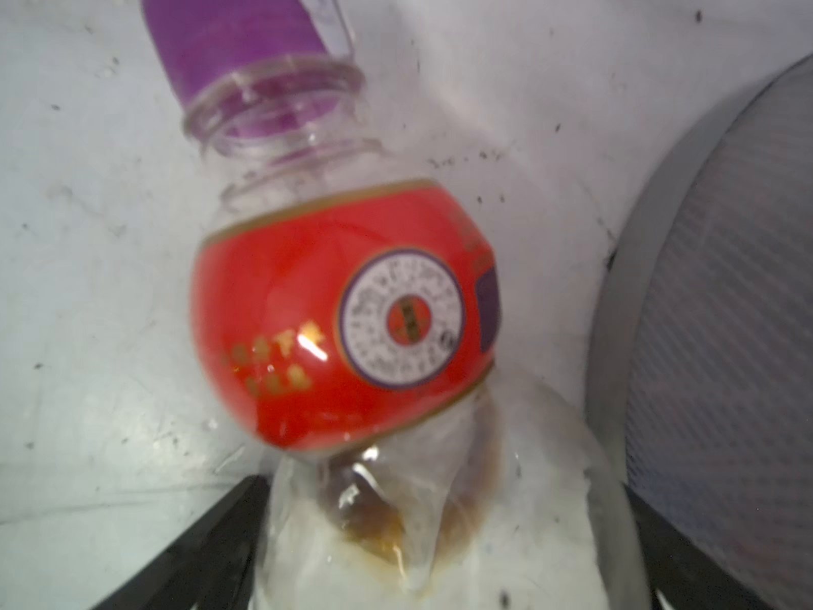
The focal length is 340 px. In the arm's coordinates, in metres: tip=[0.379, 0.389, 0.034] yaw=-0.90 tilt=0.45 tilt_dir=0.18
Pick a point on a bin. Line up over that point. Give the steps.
Bin: pixel (760, 316)
Spot straight below the gripper: (410, 465)
Error right in the picture ≈ 0.068 m
Error up in the picture ≈ 0.047 m
Picture right, in the arm's axes = (cos(yaw), sin(yaw)) = (cos(-0.90), sin(-0.90)) = (0.622, -0.783)
Picture up, in the arm's axes = (-sin(yaw), cos(yaw)) = (0.783, 0.622)
Move = error right · picture right + error up · picture up = 0.068 · (0.622, -0.783) + 0.047 · (0.783, 0.622) = (0.079, -0.024) m
Target = tip + move = (0.379, 0.389) + (0.079, -0.024) = (0.458, 0.365) m
Length of the move = √(0.079² + (-0.024)²) = 0.083 m
Lined up already (within 0.02 m)? 0.083 ≥ 0.02, so no
